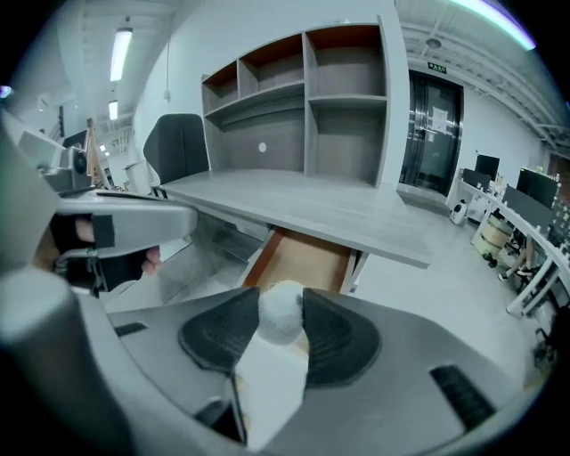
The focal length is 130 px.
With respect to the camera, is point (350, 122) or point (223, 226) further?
point (223, 226)

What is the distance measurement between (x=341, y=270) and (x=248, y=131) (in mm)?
782

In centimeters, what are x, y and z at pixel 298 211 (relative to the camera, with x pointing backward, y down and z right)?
(-24.2, -2.4, 2.8)

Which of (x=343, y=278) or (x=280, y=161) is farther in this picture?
(x=280, y=161)

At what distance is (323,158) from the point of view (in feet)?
1.720

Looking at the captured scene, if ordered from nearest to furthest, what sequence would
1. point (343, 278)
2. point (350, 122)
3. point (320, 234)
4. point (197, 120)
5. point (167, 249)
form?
point (320, 234) → point (343, 278) → point (350, 122) → point (197, 120) → point (167, 249)

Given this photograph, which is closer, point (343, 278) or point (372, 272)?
point (343, 278)

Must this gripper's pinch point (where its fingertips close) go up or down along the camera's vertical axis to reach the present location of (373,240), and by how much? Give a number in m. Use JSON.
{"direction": "up", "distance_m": 0.030}

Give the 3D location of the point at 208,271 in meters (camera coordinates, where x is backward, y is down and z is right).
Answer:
(-0.922, 0.359, -0.574)

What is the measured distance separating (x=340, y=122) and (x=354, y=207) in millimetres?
398

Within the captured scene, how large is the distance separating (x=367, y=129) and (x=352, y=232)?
460mm

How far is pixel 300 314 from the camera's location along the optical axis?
93 mm

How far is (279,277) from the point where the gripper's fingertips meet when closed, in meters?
0.202

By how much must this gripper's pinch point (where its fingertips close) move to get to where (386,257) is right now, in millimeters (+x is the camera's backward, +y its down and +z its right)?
(-43, -9, 144)

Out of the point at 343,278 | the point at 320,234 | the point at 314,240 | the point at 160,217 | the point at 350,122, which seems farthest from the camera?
the point at 350,122

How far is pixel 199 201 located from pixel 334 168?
51.7cm

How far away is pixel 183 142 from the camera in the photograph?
24.46 inches

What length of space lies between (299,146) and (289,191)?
34.9 cm

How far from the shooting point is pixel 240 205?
0.276 meters

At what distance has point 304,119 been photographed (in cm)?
48.1

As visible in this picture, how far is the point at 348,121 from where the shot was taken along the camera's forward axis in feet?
1.318

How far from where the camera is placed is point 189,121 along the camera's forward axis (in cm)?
59.1

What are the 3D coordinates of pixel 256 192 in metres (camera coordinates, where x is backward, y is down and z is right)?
(-0.341, -0.083, -0.072)

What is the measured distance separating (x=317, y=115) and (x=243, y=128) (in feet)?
1.408

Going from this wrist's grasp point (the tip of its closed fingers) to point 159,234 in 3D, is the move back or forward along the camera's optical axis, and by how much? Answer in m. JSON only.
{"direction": "back", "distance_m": 0.036}

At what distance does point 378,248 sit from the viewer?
151 millimetres

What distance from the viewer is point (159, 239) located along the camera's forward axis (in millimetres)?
71
